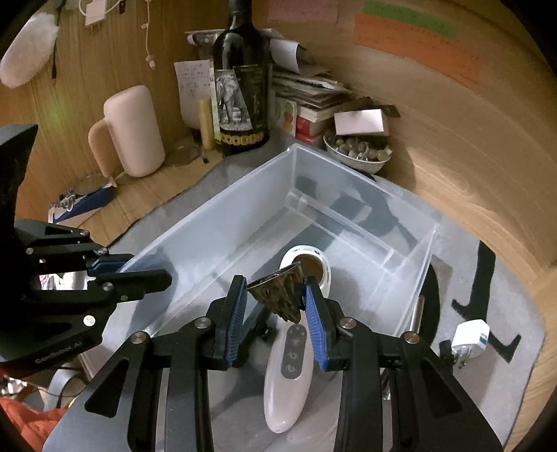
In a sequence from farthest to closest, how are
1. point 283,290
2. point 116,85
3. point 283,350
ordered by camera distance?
point 116,85 → point 283,350 → point 283,290

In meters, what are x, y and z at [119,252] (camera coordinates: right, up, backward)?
(-0.187, -0.027, -0.212)

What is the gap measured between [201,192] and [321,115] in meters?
0.20

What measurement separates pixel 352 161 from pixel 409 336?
0.25 m

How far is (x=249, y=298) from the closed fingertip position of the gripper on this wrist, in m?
0.06

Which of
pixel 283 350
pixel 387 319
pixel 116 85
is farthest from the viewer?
pixel 116 85

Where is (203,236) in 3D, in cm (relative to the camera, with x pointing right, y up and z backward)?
(-5.7, -0.5, -16.9)

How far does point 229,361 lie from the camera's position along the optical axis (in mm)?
67

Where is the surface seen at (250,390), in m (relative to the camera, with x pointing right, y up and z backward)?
(-0.018, -0.126, -0.134)

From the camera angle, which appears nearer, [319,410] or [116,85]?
[319,410]

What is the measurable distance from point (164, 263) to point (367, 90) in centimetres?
36.9

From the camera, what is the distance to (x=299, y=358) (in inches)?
5.29

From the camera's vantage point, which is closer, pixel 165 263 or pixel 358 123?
pixel 165 263

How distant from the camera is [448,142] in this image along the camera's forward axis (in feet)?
0.74

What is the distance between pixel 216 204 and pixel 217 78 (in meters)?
0.18

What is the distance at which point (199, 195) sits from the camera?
271 millimetres

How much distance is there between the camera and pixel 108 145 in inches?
9.75

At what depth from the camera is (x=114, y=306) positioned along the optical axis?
0.314ft

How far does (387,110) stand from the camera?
245mm

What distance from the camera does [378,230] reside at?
19.8 centimetres

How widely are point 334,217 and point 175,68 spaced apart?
37.7 cm

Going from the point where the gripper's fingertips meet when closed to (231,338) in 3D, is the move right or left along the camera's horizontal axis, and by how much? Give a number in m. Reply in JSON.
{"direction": "left", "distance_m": 0.017}

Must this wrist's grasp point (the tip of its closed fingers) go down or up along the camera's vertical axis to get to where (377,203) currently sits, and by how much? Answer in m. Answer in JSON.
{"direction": "up", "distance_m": 0.062}

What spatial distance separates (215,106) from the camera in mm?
295

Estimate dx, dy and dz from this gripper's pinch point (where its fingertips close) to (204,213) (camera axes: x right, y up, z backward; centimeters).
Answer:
(-5.2, 4.9, -2.6)

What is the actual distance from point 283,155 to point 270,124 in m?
0.13

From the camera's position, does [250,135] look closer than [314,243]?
No
